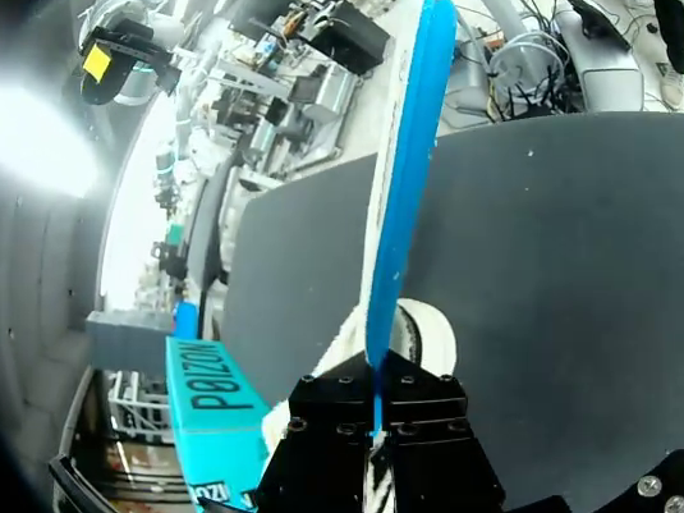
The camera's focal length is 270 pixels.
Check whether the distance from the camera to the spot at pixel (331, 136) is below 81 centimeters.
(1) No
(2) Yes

1

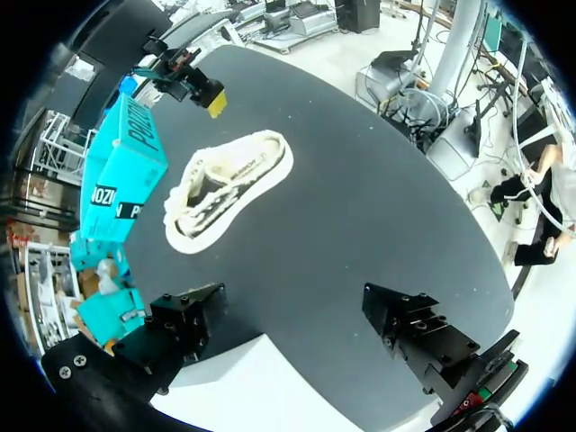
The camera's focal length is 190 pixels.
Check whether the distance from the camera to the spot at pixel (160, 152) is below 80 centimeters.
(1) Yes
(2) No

1

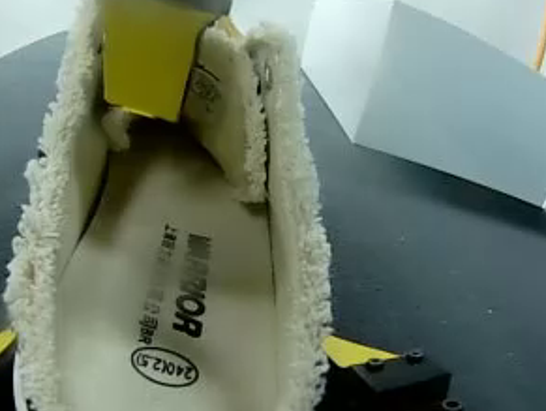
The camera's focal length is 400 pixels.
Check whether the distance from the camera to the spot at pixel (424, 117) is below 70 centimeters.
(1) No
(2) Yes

2

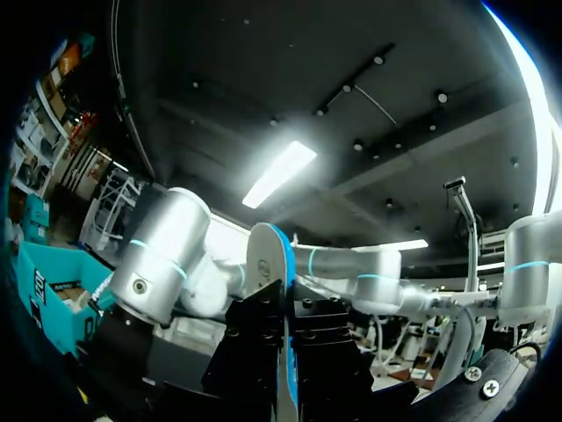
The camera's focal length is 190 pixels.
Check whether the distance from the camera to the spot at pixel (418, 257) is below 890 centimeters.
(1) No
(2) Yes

2

